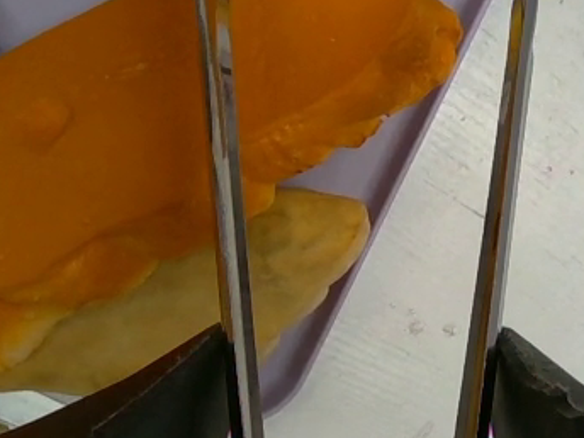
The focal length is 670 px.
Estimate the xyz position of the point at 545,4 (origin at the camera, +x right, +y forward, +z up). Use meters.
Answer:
(0.104, 0.266, 0.088)

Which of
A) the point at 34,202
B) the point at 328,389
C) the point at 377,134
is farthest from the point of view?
the point at 328,389

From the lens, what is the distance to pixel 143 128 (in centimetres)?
19.9

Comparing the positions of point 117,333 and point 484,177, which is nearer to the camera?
point 117,333

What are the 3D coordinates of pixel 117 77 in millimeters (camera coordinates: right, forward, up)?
(-50, 209, 41)

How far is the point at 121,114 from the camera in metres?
0.203

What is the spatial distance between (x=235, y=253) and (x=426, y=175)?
0.149 meters

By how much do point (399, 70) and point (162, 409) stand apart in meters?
0.133

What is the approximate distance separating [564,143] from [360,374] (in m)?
0.134

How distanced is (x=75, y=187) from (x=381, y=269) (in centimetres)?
13.3

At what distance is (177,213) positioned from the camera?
0.189 m

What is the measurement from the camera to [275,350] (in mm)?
277

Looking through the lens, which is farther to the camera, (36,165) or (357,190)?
(357,190)

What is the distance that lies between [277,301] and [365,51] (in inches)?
3.30

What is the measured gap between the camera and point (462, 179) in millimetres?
277

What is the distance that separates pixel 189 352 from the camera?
127mm

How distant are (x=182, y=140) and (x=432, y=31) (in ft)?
0.270

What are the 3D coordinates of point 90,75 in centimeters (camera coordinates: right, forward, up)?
(-5.9, 21.1, 4.2)

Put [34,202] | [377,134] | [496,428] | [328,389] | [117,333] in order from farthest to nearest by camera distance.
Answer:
[328,389]
[377,134]
[117,333]
[34,202]
[496,428]

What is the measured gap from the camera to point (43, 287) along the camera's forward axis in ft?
0.620

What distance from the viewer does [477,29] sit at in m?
0.266

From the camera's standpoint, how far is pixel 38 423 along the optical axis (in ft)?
0.313

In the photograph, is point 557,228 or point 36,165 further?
point 557,228
